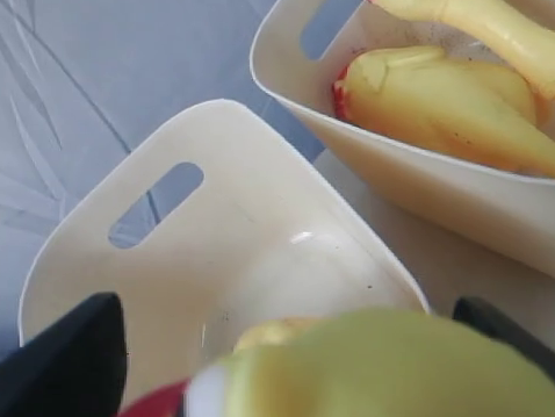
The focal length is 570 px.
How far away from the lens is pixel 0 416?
0.075 meters

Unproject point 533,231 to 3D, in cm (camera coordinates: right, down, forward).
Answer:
(11.1, 1.0, 24.8)

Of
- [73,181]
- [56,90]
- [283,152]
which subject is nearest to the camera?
[283,152]

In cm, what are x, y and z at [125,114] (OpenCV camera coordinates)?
(-13.4, -8.3, 50.5)

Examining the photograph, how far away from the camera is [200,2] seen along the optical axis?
48.5cm

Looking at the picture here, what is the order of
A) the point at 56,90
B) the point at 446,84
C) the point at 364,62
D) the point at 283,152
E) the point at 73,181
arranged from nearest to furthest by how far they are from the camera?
the point at 283,152 → the point at 446,84 → the point at 364,62 → the point at 56,90 → the point at 73,181

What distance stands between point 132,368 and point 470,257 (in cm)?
21.7

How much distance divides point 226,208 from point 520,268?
0.188m

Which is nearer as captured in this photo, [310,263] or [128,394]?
[128,394]

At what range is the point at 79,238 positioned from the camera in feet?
1.173

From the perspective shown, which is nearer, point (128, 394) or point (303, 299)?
point (128, 394)

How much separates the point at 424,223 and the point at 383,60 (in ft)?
0.365

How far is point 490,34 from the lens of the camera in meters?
0.324

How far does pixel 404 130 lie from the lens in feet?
1.125

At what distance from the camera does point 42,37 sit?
43.7 cm

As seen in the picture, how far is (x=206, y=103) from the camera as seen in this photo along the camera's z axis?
0.330 m

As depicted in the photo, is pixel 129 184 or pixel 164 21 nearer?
pixel 129 184

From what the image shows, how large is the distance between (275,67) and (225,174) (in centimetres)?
7.7

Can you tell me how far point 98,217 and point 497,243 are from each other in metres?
0.235

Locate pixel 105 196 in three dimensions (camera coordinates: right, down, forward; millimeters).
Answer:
(-106, -7, 354)

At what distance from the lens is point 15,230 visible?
520 millimetres

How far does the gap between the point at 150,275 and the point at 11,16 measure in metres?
0.216

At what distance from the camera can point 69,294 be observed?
0.351 m
